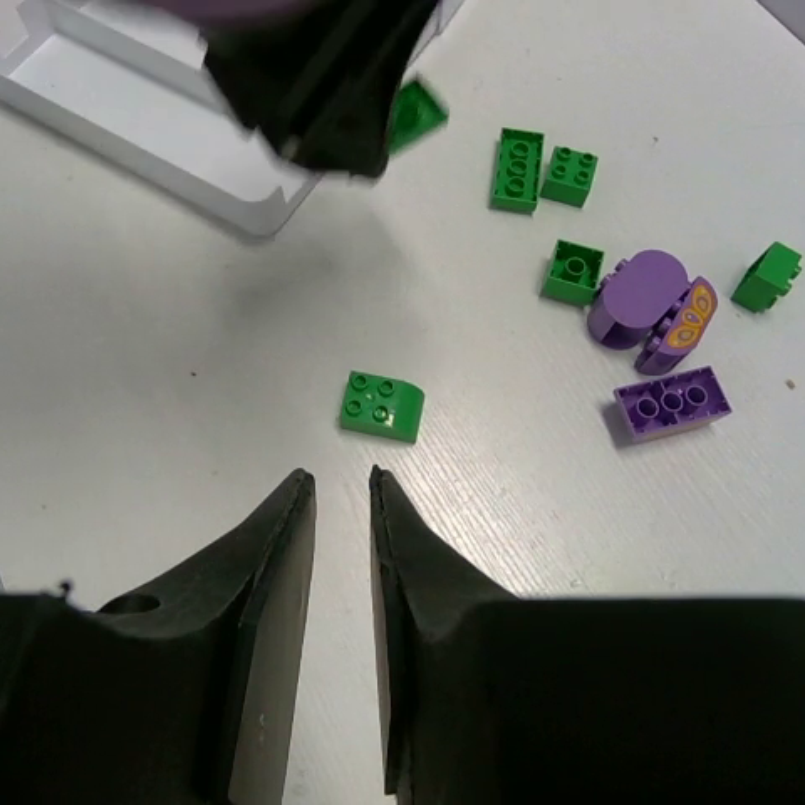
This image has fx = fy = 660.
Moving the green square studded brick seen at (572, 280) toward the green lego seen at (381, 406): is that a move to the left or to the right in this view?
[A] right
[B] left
B
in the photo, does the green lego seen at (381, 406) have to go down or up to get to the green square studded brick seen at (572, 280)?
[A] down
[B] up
B
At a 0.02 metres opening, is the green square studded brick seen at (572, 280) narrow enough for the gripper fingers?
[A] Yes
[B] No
B
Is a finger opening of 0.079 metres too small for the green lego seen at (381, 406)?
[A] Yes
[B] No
B
